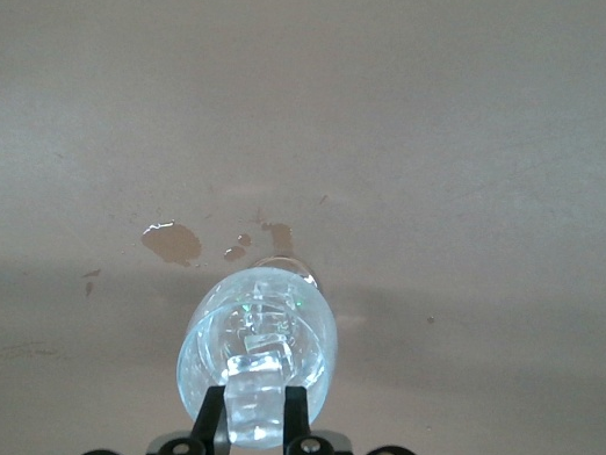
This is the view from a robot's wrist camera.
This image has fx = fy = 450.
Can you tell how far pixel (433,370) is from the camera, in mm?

376 mm

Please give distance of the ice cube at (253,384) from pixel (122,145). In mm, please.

285 mm

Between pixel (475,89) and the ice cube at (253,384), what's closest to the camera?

the ice cube at (253,384)

